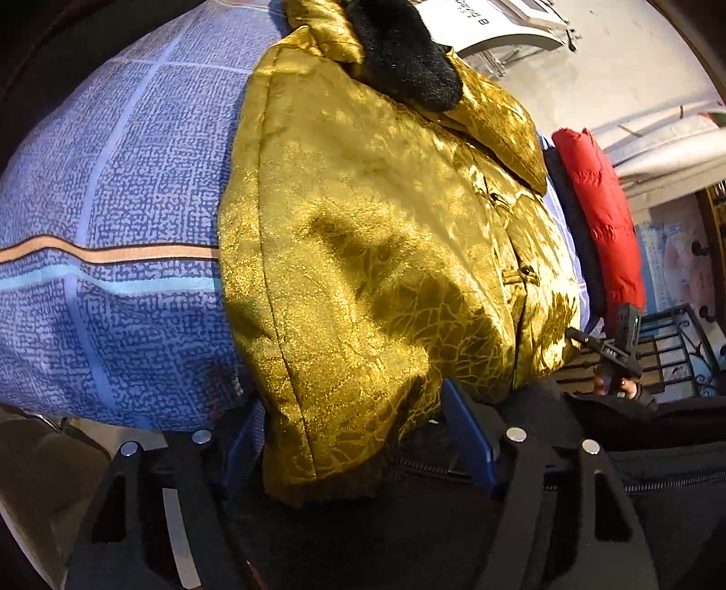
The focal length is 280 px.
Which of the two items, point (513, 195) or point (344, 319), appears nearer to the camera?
point (344, 319)

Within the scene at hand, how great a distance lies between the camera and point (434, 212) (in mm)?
173

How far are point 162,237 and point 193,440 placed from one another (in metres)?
0.083

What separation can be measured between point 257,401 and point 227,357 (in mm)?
24

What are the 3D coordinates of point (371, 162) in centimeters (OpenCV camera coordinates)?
(0.6, -8.4, 14.8)

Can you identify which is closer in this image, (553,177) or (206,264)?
(206,264)

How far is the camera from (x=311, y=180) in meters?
0.116

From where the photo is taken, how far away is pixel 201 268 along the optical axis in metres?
0.103

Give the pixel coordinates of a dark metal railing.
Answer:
(672, 345)

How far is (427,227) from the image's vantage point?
14.9cm

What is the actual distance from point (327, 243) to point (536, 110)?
1509mm

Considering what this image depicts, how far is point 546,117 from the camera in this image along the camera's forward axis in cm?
89.0

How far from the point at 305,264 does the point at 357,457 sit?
3.53 inches

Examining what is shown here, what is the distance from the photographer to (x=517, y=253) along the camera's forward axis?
10.49 inches

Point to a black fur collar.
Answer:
[404, 59]

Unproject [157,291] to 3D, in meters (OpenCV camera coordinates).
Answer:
(-0.082, -0.006, 0.090)

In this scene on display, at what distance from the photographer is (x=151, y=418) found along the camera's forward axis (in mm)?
88

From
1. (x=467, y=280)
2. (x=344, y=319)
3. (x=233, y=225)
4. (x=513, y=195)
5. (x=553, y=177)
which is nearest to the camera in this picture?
(x=233, y=225)

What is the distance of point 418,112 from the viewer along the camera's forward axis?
21.6 cm

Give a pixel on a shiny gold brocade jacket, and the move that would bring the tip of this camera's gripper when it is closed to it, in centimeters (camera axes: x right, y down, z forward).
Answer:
(386, 236), offset (1.2, -6.8, 0.0)

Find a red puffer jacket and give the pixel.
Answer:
[599, 213]

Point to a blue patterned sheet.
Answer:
[114, 182]
